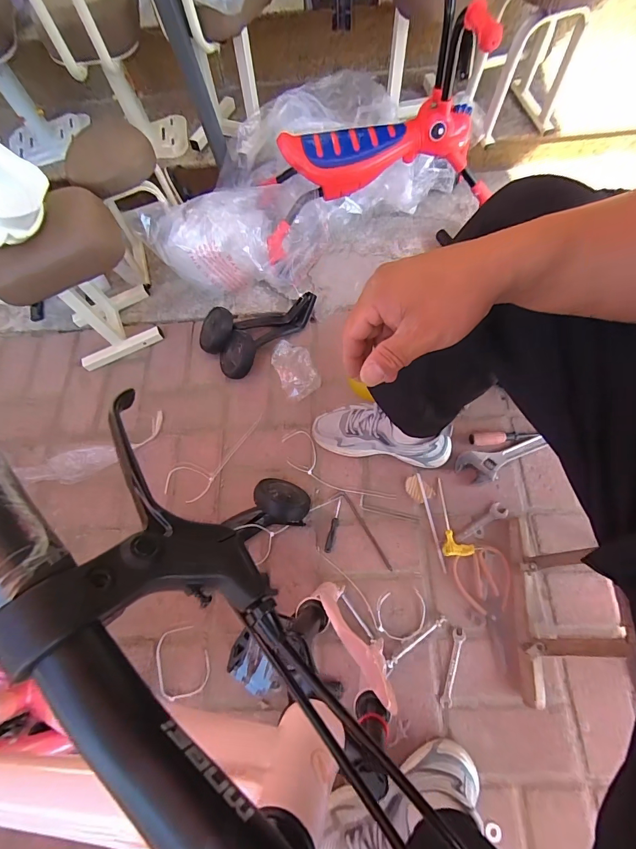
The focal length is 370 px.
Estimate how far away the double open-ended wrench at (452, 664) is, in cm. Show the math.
Edges: (460, 627), (446, 709)
Physical span across the view ~ 14.0 cm
Span in pixels = sqrt((460 - 446)**2 + (709 - 627)**2) = 83 px
Depth = focal length * physical span / span in pixels = 370 * 14.0 / 83 = 62.4 cm
